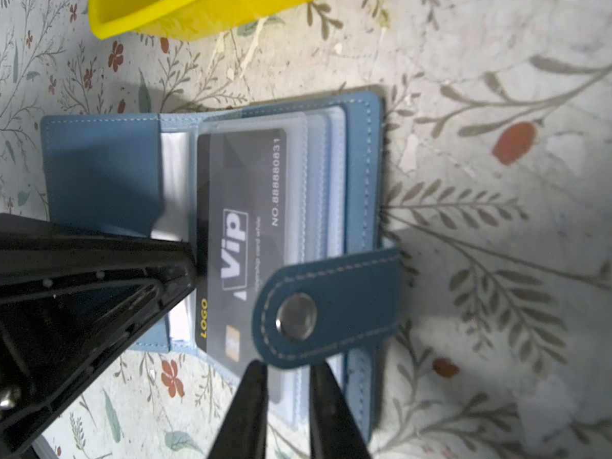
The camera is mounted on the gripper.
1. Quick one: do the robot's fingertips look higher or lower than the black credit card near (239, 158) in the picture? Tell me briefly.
In the picture, the robot's fingertips appear lower than the black credit card near (239, 158).
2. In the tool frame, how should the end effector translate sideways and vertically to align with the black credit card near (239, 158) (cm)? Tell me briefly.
It's 2cm left and 4cm up.
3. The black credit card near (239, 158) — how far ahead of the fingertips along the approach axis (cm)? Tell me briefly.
5cm.
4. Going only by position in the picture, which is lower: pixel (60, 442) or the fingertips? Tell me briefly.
In the picture, pixel (60, 442) appears lower than the fingertips.
